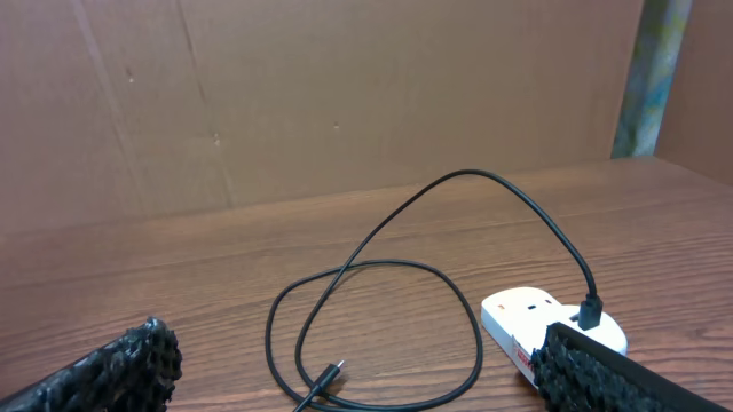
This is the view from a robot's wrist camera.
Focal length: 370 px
Please report the distance between the lens and the socket near (538,321).
(a) 11.3in (b) 6.4in
=> a
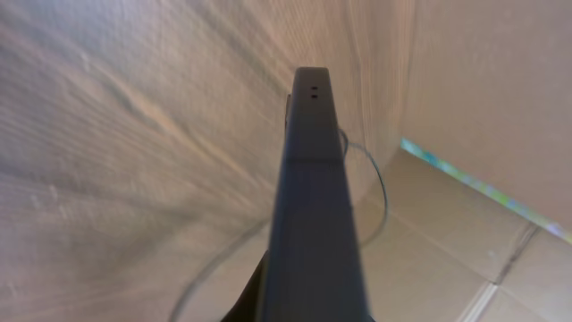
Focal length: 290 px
Please report the distance between the lens and point (148,158).
(a) 17.0in (b) 31.8in (c) 4.9in (d) 9.1in
=> d
